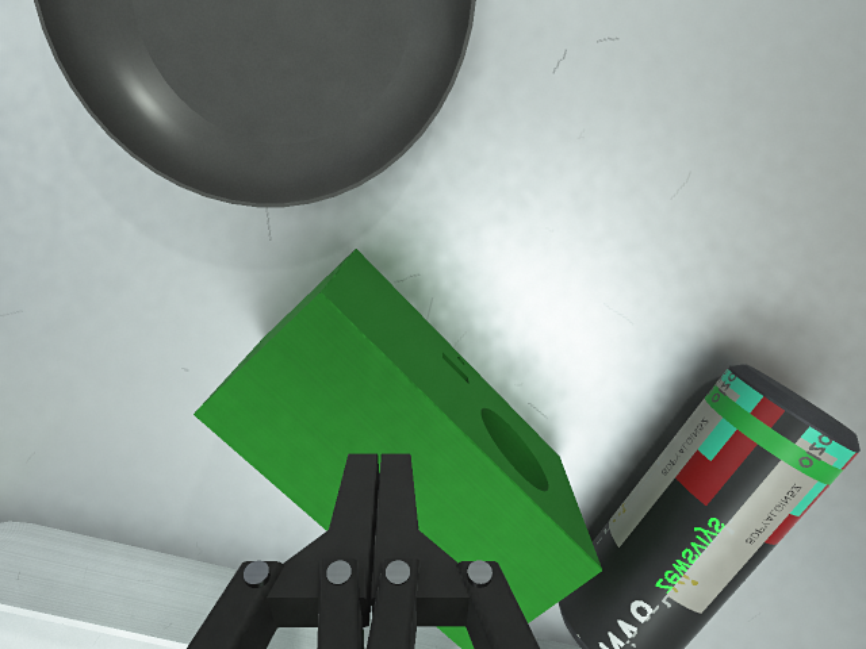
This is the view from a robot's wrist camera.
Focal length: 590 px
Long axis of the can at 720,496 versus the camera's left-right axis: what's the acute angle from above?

60°.

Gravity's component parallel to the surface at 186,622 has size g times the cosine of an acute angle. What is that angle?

0°.

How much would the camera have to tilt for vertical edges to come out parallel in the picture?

73°.

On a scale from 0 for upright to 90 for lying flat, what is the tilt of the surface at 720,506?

58°.

